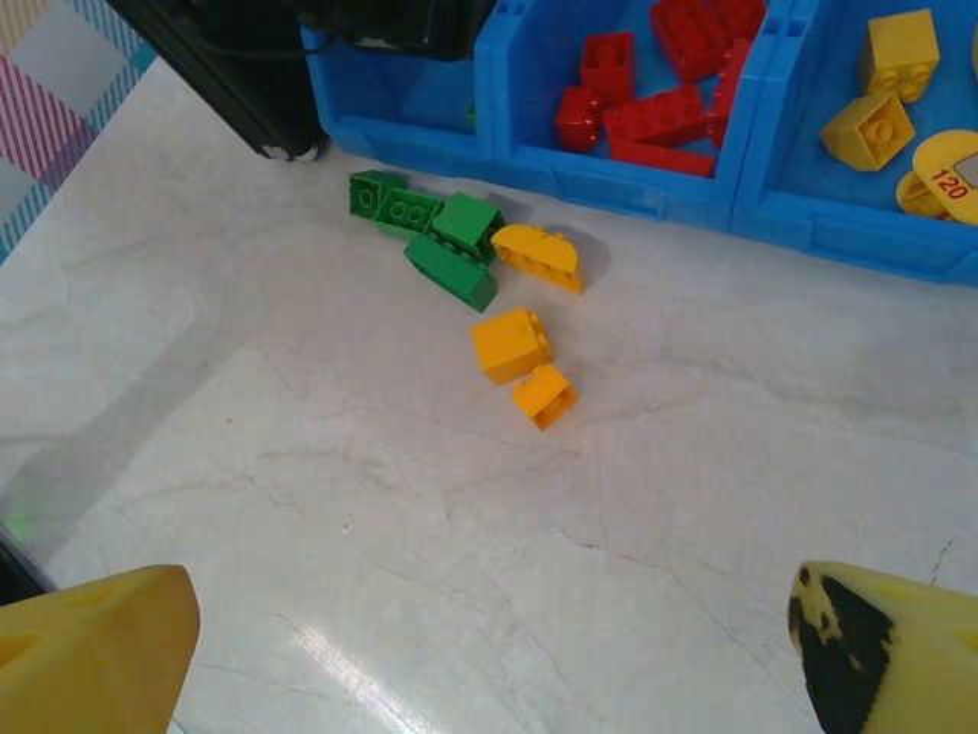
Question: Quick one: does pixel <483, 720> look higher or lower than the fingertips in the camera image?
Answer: Lower

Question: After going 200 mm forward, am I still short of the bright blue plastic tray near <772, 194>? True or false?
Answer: True

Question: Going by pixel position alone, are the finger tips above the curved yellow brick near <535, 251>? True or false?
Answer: False

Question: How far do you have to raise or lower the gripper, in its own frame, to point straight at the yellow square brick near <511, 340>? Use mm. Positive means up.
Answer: -76

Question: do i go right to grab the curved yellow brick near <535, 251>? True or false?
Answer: True

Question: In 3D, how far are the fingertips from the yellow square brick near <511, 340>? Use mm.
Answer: 284

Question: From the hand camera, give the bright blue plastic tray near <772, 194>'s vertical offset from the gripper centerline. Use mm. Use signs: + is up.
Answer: 14

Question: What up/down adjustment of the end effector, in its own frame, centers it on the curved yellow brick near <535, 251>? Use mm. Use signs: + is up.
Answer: -31

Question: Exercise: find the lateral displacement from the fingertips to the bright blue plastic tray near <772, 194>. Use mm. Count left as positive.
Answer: -156

